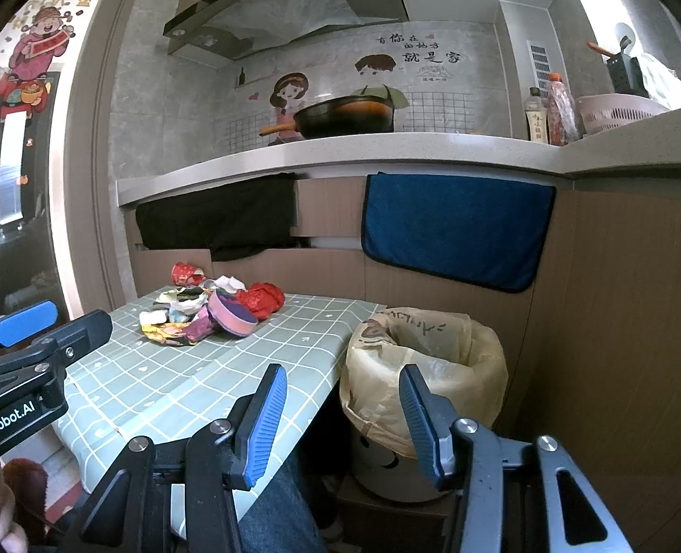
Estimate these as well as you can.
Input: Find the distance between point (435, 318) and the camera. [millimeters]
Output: 464
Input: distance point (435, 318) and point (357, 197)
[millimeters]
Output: 285
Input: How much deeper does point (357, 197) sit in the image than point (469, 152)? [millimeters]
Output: 123
